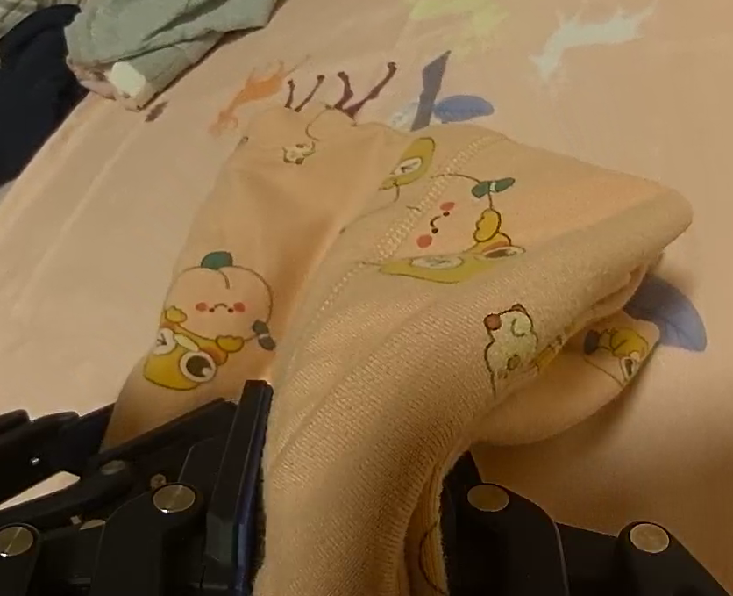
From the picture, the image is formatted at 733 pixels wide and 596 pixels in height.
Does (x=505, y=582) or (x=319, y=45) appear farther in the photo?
(x=319, y=45)

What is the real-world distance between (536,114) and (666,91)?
0.06 m

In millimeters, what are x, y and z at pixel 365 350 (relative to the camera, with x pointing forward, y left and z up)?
(94, 0, -9)

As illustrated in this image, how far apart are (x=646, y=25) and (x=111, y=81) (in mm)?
452

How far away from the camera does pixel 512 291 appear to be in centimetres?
9.5

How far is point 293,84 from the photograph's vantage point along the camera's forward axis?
0.33 metres

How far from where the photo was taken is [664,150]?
17.4 centimetres

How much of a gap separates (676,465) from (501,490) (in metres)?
0.07

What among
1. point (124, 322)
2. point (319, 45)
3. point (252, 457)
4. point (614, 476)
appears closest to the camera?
point (252, 457)

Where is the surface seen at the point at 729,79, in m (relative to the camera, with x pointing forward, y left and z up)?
(0.175, -0.155, 0.087)

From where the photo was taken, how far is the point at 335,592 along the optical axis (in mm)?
71

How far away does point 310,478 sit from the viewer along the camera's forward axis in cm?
8.0

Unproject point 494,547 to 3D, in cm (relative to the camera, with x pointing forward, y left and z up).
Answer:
(7.4, -2.0, -3.8)

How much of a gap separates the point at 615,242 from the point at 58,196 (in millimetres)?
464

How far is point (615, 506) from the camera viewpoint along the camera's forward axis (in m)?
0.12

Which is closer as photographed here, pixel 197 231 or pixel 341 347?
pixel 341 347

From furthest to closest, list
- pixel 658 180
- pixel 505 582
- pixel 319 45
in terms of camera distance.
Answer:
pixel 319 45 → pixel 658 180 → pixel 505 582

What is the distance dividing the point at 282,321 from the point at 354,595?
0.11 metres

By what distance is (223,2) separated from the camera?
419 millimetres

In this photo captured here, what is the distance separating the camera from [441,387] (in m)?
0.09

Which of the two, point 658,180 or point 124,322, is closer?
point 658,180

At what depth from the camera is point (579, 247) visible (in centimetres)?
10.3
